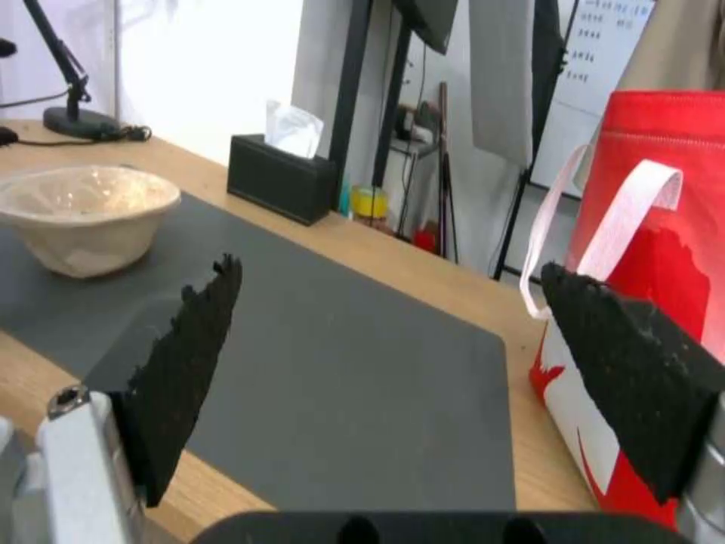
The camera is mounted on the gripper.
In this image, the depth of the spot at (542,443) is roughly 41.8 centimetres.
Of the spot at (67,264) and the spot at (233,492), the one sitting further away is the spot at (67,264).
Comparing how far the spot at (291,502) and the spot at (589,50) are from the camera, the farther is the spot at (589,50).
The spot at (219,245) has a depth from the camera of 58.3 centimetres.
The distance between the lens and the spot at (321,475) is 31.7 centimetres.
